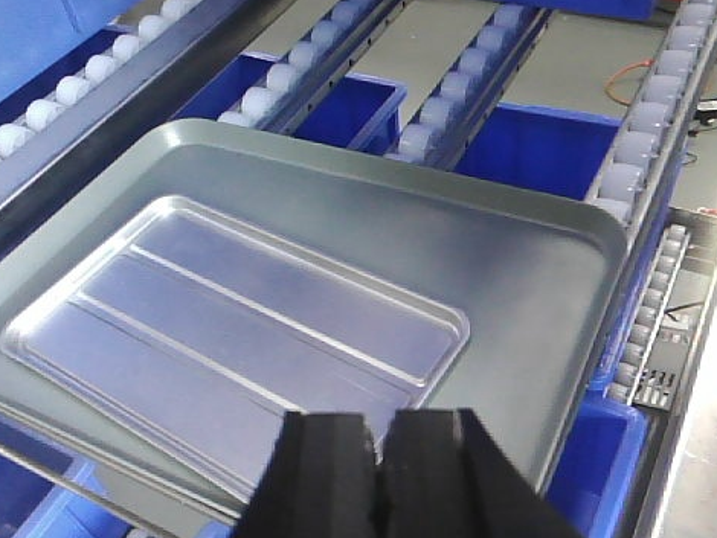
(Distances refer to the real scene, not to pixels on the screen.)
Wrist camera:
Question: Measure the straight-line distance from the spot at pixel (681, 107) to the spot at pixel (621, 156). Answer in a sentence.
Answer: Taking depth into account, the spot at pixel (681, 107) and the spot at pixel (621, 156) are 3.1 inches apart.

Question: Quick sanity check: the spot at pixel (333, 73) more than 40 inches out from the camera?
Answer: no

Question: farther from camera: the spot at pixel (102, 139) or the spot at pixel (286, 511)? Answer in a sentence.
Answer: Of the spot at pixel (102, 139) and the spot at pixel (286, 511), the one farther from the camera is the spot at pixel (102, 139).

